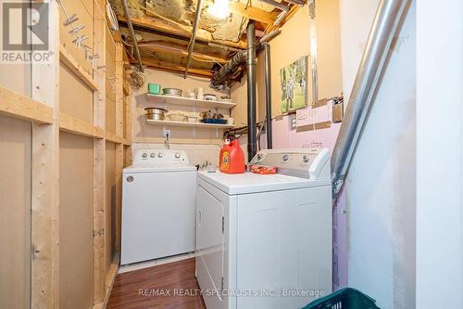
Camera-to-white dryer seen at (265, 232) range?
1.17m.
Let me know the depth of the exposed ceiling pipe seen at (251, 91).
2.31m.
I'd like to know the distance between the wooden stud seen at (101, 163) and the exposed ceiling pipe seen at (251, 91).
1.56m.
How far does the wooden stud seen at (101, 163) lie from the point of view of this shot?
1.58m.
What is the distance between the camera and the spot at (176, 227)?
2.19m.
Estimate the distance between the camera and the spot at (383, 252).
1.22m.
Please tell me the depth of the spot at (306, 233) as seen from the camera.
1.27m.
